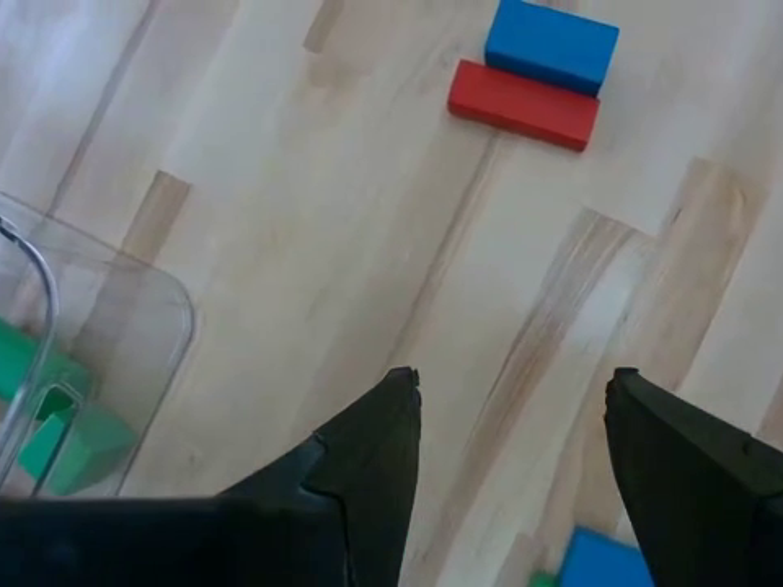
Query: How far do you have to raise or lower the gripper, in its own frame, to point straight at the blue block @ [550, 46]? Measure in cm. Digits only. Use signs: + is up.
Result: 8.3
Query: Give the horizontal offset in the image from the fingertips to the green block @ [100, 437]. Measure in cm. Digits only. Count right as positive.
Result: -19.7
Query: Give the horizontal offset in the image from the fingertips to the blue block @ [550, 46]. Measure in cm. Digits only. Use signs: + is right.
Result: 3.0
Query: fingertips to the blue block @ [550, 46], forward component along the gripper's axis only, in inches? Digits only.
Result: 7.2
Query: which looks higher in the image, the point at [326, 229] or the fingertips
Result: the point at [326, 229]
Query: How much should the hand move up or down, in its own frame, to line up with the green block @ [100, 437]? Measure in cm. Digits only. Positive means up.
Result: -10.2
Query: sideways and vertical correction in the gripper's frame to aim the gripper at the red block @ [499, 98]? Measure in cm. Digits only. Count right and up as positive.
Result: [0.6, 5.9]
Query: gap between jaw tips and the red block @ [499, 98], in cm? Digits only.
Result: 19.8
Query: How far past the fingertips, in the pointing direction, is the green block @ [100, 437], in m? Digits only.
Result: 0.129
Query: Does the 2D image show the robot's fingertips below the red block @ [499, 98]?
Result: yes
